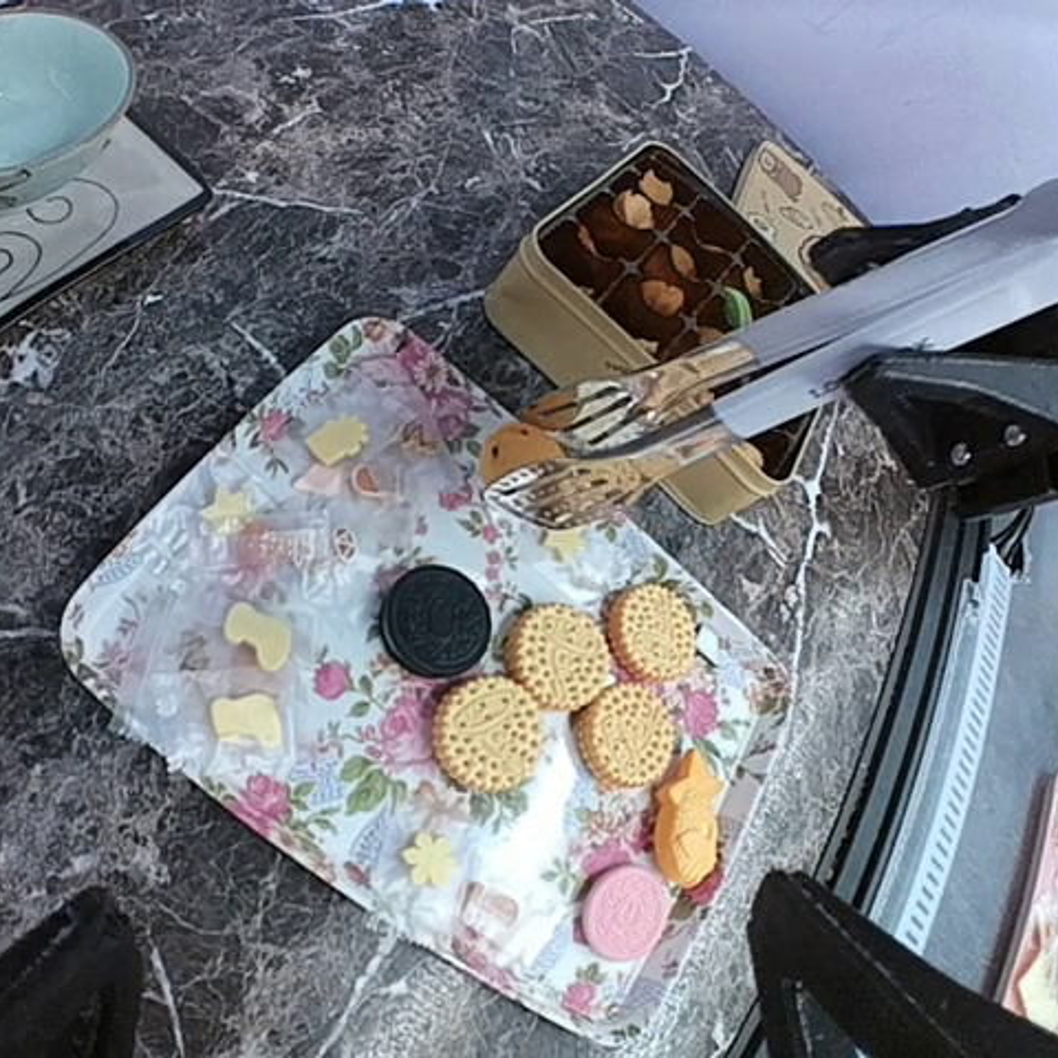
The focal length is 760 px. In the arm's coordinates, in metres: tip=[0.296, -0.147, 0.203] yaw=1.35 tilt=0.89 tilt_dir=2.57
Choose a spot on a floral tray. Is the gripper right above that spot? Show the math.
Floral tray: pixel (349, 787)
Going straight down, the gripper lands at: (249, 867)
Error right in the picture ≈ 0.038 m
Error up in the picture ≈ 0.032 m
Picture right, in the arm's axes = (cos(yaw), sin(yaw)) = (cos(1.35), sin(1.35)) = (0.219, 0.976)
Picture up, in the arm's axes = (-sin(yaw), cos(yaw)) = (-0.976, 0.219)
Move = error right * picture right + error up * picture up = 0.038 * (0.219, 0.976) + 0.032 * (-0.976, 0.219) = (-0.023, 0.044) m
Target = tip + move = (0.296, -0.147) + (-0.023, 0.044) = (0.273, -0.103) m
Length of the move = sqrt((-0.023)^2 + 0.044^2) = 0.050 m
Lined up (within 0.02 m)? 0.050 >= 0.02, so no
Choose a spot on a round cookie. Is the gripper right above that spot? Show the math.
Round cookie: pixel (560, 655)
Going straight down, the gripper lands at: (249, 867)
Error right in the picture ≈ 0.127 m
Error up in the picture ≈ 0.088 m
Picture right, in the arm's axes = (cos(yaw), sin(yaw)) = (cos(1.35), sin(1.35)) = (0.219, 0.976)
Picture up, in the arm's axes = (-sin(yaw), cos(yaw)) = (-0.976, 0.219)
Move = error right * picture right + error up * picture up = 0.127 * (0.219, 0.976) + 0.088 * (-0.976, 0.219) = (-0.058, 0.143) m
Target = tip + move = (0.296, -0.147) + (-0.058, 0.143) = (0.238, -0.004) m
Length of the move = sqrt((-0.058)^2 + 0.143^2) = 0.154 m
Lined up (within 0.02 m)? 0.154 >= 0.02, so no
